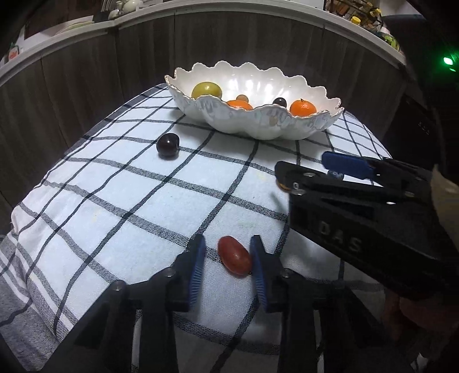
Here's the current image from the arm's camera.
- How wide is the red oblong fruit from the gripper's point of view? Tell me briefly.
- Just about 0.019 m.
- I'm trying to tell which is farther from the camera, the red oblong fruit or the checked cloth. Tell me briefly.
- The checked cloth.
